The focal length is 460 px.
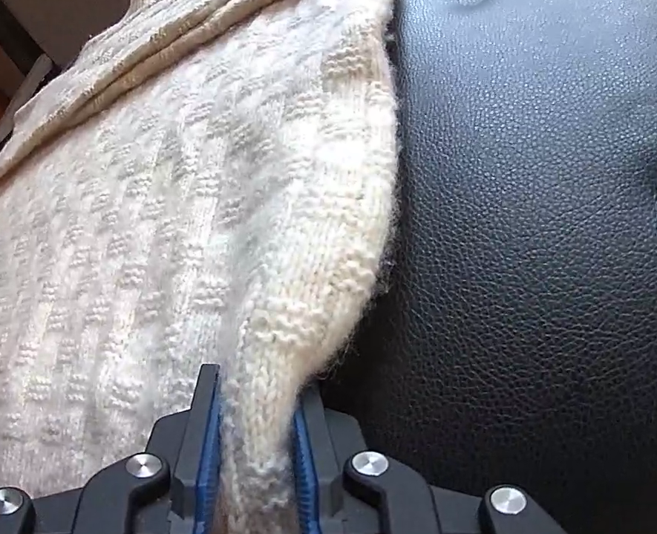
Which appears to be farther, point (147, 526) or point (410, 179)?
point (410, 179)

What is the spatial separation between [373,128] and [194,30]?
0.662 ft

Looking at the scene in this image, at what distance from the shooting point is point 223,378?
11.6cm

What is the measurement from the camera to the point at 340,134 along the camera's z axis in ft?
0.52

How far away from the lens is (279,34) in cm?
22.9

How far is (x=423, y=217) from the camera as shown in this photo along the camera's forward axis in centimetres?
14.0

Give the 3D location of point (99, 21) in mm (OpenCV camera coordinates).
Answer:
(-562, -632, 933)

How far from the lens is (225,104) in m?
0.22

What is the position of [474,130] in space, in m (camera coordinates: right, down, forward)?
(0.050, -0.045, 0.144)

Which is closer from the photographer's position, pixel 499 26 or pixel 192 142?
pixel 499 26

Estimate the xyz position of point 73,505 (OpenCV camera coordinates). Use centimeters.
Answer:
(-4.3, 4.3, 6.4)

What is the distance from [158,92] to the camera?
28.0 cm

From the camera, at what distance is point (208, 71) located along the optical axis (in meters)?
0.25

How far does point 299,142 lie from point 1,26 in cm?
138.8

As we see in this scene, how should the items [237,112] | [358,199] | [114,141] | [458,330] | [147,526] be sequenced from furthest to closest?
[114,141] > [237,112] > [358,199] > [458,330] > [147,526]

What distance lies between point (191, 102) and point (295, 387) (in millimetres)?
199

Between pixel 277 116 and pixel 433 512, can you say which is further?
pixel 277 116

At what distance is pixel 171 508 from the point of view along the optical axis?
70mm

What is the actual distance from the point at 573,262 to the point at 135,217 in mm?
200

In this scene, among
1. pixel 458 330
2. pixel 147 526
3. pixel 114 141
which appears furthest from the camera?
pixel 114 141

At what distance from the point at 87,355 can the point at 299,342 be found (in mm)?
126

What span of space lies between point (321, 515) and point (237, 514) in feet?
0.12

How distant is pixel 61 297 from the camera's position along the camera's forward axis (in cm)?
21.9
